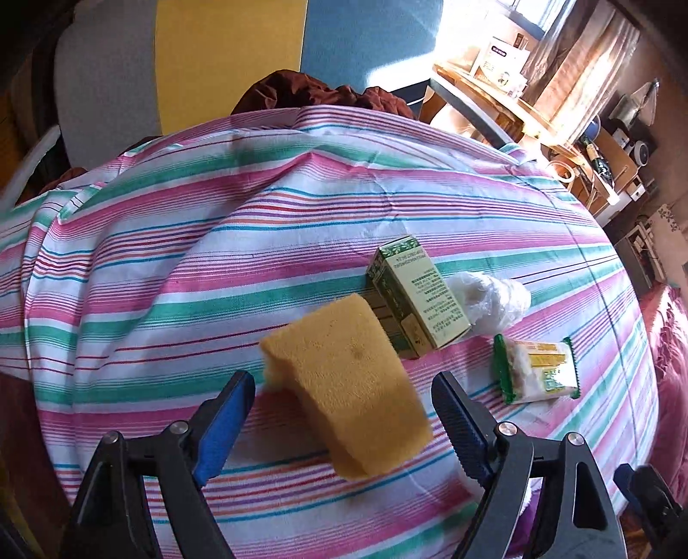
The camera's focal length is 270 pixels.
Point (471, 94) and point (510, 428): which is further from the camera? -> point (471, 94)
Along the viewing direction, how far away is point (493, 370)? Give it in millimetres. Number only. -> 172
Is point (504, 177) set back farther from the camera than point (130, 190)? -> yes
